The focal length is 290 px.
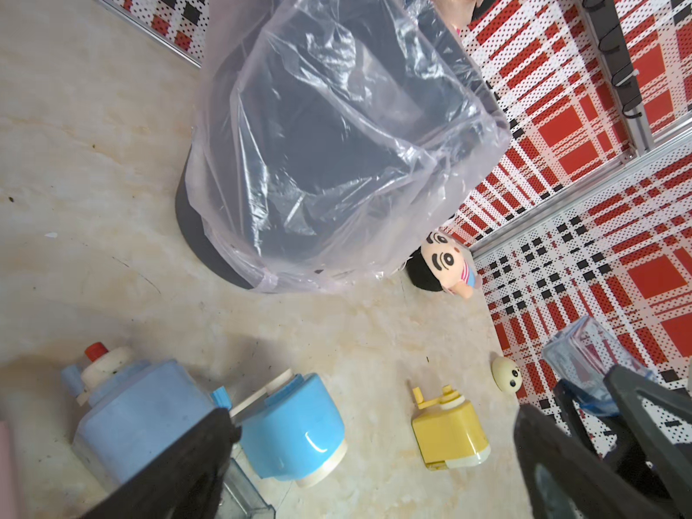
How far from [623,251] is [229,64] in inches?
33.18

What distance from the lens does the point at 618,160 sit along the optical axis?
2.120ft

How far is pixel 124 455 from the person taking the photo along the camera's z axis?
0.169m

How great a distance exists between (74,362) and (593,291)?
0.887m

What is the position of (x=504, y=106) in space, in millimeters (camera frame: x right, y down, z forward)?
(324, -292, 563)

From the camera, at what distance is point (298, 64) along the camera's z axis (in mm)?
139

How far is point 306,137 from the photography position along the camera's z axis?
153 millimetres

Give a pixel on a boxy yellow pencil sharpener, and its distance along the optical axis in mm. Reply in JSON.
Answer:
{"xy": [448, 433], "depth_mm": 363}

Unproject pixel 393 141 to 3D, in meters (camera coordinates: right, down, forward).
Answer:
(0.026, -0.059, 0.153)

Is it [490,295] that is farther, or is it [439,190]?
[490,295]

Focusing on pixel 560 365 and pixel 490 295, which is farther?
pixel 490 295

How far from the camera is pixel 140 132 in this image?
35.5 centimetres

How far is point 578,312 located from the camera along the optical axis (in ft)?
2.150

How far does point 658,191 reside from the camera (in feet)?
1.948

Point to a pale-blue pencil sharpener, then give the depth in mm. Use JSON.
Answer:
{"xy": [140, 418], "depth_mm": 174}

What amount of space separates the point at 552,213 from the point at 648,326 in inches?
13.02

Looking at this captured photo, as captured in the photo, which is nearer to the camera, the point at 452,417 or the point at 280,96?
the point at 280,96

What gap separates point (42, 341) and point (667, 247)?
961 millimetres

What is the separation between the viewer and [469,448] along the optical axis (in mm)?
346
